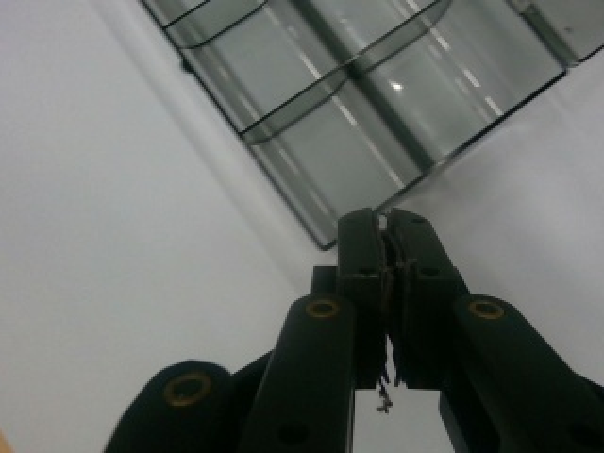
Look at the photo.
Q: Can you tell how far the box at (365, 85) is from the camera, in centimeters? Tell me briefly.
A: About 20.0 cm from the camera.
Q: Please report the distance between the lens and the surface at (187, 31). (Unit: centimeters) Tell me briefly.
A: 21.0 cm, roughly.
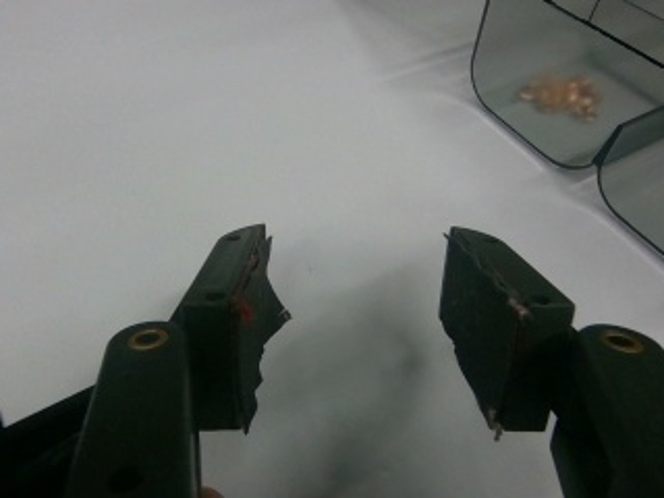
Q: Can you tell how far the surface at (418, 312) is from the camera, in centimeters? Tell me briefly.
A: About 12.4 cm from the camera.
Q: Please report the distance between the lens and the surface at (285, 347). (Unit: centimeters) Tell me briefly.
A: 11.7 cm, roughly.
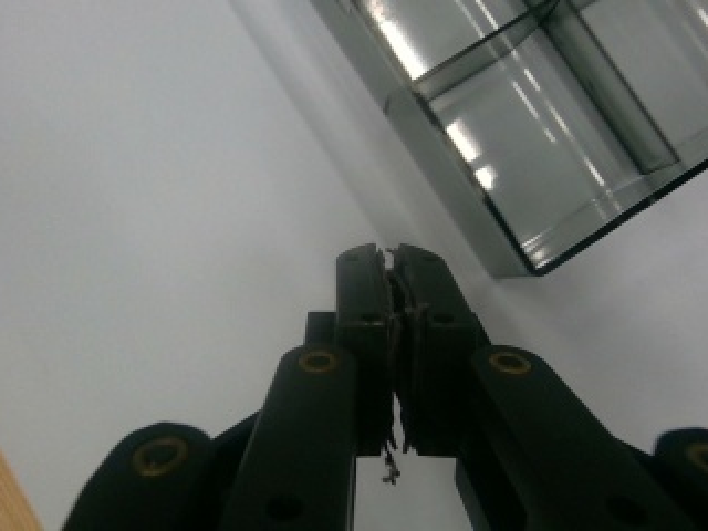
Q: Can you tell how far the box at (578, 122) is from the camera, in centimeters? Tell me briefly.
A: About 16.4 cm from the camera.
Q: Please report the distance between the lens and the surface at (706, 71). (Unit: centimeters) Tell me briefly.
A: 16.9 cm, roughly.
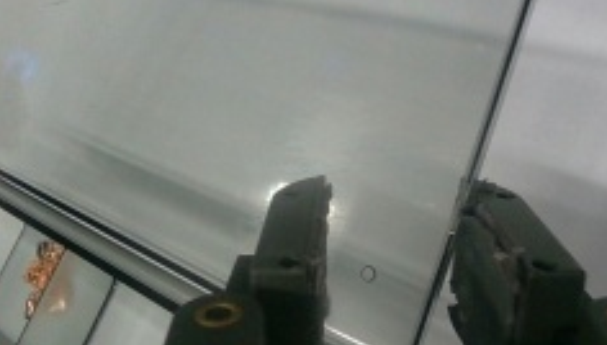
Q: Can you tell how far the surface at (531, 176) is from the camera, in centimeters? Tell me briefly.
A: About 14.3 cm from the camera.
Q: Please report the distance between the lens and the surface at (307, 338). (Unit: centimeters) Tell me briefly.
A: 7.2 cm, roughly.
